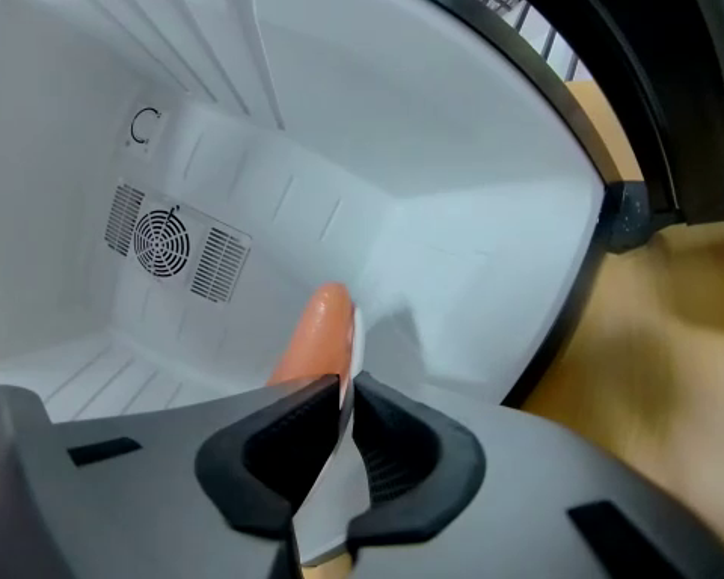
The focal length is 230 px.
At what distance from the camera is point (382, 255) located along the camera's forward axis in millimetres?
259

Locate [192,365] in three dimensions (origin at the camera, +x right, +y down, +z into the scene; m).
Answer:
(-0.240, 0.115, 0.274)

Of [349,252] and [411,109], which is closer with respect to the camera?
[411,109]

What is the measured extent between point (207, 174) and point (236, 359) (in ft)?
0.789

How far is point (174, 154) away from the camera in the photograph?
186 millimetres

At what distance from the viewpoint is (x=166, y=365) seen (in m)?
0.260

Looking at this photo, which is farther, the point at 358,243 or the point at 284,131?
the point at 358,243

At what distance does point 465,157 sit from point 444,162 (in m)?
0.019

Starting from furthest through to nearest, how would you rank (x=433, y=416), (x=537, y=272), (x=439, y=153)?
(x=439, y=153) → (x=537, y=272) → (x=433, y=416)

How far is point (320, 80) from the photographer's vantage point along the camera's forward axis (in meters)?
0.093

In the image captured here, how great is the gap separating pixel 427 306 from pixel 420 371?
4.4 centimetres

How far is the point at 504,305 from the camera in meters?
0.104

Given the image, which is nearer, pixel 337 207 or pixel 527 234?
pixel 527 234

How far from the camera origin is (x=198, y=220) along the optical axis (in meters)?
0.220

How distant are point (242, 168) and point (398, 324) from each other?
0.233 m

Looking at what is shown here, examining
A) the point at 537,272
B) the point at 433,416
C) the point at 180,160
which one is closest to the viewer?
the point at 433,416

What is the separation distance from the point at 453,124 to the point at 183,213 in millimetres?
282

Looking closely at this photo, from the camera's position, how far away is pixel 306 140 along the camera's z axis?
0.198m

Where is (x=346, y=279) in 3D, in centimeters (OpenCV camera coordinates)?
(-2.0, -1.2, 28.2)

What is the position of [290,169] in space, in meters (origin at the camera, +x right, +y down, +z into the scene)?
(-0.080, -0.134, 0.226)

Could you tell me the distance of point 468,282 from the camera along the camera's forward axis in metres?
0.131

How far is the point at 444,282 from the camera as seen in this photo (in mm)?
150

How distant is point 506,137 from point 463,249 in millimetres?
74
